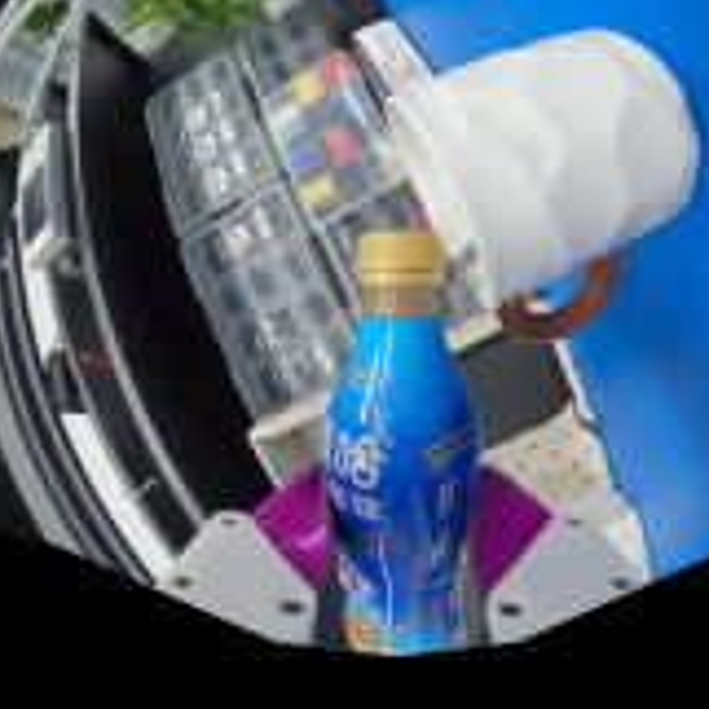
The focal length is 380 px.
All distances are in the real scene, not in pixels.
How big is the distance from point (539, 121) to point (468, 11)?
17.6 cm

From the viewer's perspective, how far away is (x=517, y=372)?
35.5 centimetres

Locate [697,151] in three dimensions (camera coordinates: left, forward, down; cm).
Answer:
(-11.2, 7.3, -6.3)

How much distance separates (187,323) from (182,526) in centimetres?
37.1

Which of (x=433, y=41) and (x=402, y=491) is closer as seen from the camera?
(x=402, y=491)

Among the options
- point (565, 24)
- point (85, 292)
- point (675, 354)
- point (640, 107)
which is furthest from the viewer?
point (85, 292)

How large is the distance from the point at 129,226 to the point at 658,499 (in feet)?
2.338

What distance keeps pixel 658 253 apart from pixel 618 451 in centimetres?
25.0

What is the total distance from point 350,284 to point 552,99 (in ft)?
1.284

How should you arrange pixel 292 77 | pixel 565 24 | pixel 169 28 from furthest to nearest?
pixel 292 77 > pixel 169 28 > pixel 565 24

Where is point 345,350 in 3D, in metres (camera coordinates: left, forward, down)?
(0.011, 0.474, -0.005)

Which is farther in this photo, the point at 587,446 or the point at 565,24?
the point at 587,446

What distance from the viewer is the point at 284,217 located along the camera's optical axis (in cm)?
46.4

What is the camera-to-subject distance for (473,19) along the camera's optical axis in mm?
163

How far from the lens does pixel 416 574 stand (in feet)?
0.360

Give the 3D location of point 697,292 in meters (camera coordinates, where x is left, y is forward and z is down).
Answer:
(-0.145, 0.113, -0.021)

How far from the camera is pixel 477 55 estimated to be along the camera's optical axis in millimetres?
192

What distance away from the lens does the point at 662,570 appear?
255 mm

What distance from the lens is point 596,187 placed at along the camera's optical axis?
0.079 meters

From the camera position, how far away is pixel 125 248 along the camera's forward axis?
1.484 feet

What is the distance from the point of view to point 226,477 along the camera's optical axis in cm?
48.3

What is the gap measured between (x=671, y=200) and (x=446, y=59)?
25.5 centimetres
